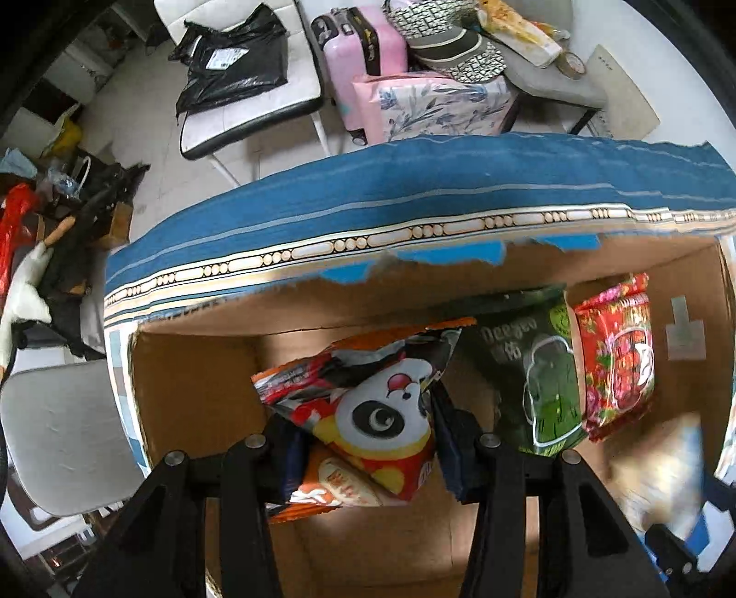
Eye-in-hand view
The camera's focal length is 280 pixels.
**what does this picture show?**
it shows black gripper jaws around a snack packet in a cardboard box, with a cluttered room behind.

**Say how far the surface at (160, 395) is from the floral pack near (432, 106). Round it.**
91 centimeters

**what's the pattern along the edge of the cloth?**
it has a pale band with rows of little round bead-like shapes and dark outlines.

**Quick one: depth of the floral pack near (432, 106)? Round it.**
66 centimeters

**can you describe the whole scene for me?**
a black gripper is working over an open cardboard box that holds several colourful snack packets, including one with a panda face. a blue cloth lies around the box. behind it there are chairs with bags on them, a pink suitcase and some clutter on a tiled floor.

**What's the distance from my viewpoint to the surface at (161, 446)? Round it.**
9 centimeters

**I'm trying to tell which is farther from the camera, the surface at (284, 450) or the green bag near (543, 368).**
the green bag near (543, 368)

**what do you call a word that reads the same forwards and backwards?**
a palindrome

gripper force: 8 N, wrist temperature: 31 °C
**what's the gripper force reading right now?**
8 N

